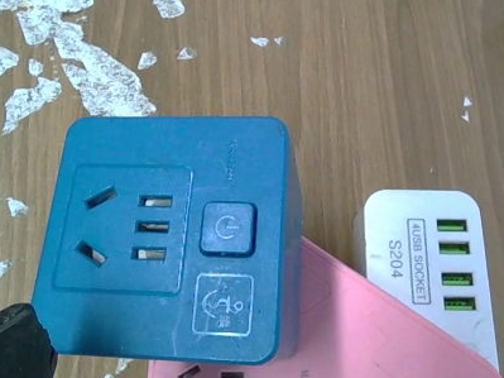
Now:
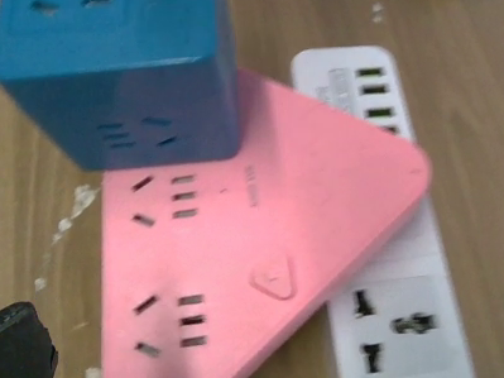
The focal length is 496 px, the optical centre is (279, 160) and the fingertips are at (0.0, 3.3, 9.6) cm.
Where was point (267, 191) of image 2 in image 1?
out of view
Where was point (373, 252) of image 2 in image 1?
out of view
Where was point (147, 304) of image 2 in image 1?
out of view
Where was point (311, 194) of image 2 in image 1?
out of view
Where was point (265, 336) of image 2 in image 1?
out of view
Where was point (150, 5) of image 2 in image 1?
[209, 272]
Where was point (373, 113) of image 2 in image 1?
[449, 276]
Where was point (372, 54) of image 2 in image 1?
[457, 200]
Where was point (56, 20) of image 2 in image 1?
[104, 276]
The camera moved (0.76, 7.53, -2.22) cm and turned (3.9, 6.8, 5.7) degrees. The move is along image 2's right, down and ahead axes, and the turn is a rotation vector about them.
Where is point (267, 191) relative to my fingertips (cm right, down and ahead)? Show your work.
Same point in image 1: out of view, so can't triangulate
Depth ~ 17.0 cm
Right of the camera = (x - centre x) * depth / focal length = (267 - 279) * 17.0 / 496 = -0.4 cm
Down from the camera = (y - centre y) * depth / focal length = (191 - 160) * 17.0 / 496 = 1.1 cm
Offset = (right, down, depth) - fingertips = (-0.4, 1.1, 17.0) - (0.0, 3.3, 9.6) = (-0.4, -2.2, 7.4) cm
Would the fingertips close on that exact spot? no
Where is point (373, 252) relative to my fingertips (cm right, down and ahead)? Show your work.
Same point in image 1: out of view, so can't triangulate
Depth ~ 17.2 cm
Right of the camera = (x - centre x) * depth / focal length = (373 - 279) * 17.2 / 496 = 3.3 cm
Down from the camera = (y - centre y) * depth / focal length = (252 - 160) * 17.2 / 496 = 3.2 cm
Offset = (right, down, depth) - fingertips = (3.3, 3.2, 17.2) - (0.0, 3.3, 9.6) = (3.3, -0.1, 7.6) cm
Would the fingertips close on that exact spot? no
